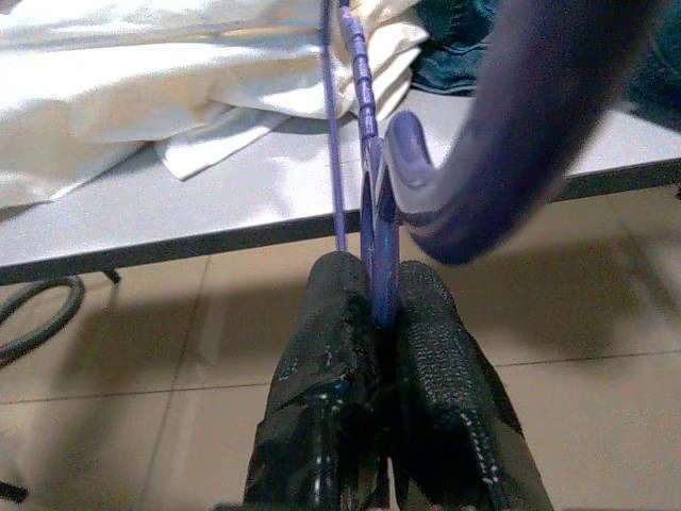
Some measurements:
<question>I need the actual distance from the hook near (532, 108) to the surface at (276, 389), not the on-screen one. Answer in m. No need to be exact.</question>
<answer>0.05m</answer>
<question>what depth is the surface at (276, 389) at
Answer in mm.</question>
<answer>61mm</answer>
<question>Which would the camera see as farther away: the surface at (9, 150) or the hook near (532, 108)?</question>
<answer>The surface at (9, 150)</answer>
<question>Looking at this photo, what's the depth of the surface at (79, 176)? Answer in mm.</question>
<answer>282mm</answer>
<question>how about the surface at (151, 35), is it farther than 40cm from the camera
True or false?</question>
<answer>False</answer>
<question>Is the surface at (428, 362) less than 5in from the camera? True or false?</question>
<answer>True</answer>
